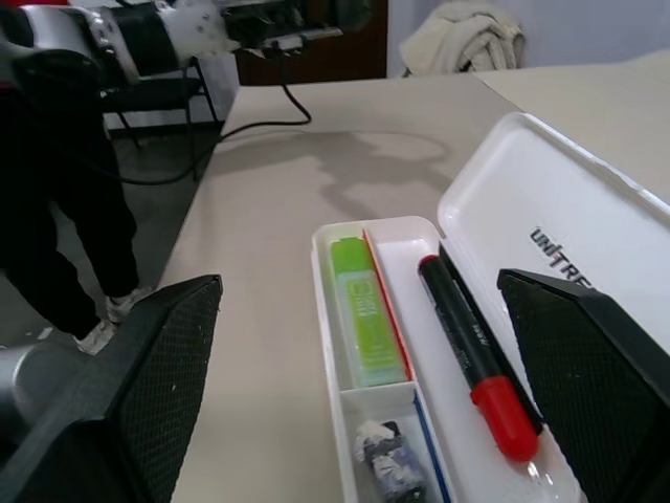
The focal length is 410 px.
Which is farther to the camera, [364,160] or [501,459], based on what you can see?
[364,160]

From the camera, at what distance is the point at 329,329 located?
0.226 metres

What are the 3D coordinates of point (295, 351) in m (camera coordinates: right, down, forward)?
(-0.019, 0.056, 0.230)

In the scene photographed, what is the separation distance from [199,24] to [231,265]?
0.620 ft

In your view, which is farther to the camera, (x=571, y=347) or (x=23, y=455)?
(x=571, y=347)

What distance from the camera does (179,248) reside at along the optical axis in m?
0.322

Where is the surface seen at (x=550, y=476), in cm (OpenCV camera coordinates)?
(8.9, 9.0, 16.4)

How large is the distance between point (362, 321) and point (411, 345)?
29 mm

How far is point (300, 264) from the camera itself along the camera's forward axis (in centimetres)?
29.2

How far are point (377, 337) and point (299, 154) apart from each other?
0.902ft

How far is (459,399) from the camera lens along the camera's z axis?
195 millimetres

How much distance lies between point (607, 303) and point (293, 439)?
15.3cm

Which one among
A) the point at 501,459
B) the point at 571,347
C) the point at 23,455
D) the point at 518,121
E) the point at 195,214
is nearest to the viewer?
the point at 23,455

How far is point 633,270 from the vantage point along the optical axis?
162 mm

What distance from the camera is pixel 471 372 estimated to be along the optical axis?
0.192 m

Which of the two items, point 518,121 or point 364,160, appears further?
point 364,160

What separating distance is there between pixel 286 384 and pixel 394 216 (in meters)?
0.176

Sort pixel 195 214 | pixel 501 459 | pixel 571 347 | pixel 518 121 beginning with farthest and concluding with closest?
pixel 195 214
pixel 518 121
pixel 501 459
pixel 571 347

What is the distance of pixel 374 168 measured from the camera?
1.332 feet

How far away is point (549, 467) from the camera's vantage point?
0.547 feet

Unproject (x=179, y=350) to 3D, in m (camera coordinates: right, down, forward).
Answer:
(-0.027, 0.018, 0.075)

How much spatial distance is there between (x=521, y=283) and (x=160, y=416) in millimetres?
79

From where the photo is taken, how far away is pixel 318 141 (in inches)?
18.15
